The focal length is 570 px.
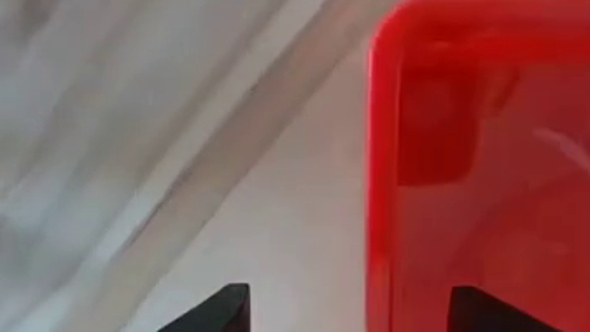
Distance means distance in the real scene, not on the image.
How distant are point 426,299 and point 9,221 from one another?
0.114 meters

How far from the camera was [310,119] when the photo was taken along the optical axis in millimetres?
146

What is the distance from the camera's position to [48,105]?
0.140 meters

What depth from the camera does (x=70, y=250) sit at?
15.1 centimetres

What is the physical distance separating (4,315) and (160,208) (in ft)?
0.180

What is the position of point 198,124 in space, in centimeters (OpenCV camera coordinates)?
(-2.4, -1.0, 14.4)

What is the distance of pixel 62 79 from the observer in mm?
138

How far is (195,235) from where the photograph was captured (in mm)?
153

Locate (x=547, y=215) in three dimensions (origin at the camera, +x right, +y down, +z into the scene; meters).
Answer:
(0.070, 0.014, 0.154)

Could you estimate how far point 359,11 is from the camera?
0.139 metres

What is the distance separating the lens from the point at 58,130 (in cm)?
14.2

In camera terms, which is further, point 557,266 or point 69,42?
point 557,266

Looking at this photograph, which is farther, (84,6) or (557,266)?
(557,266)

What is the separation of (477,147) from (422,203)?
0.020m

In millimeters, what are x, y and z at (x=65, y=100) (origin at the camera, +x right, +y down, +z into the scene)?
(-55, -16, 140)

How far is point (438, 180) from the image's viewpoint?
0.485 feet

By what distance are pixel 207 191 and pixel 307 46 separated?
45 millimetres

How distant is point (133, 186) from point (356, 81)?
0.063m

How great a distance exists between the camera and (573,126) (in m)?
0.146
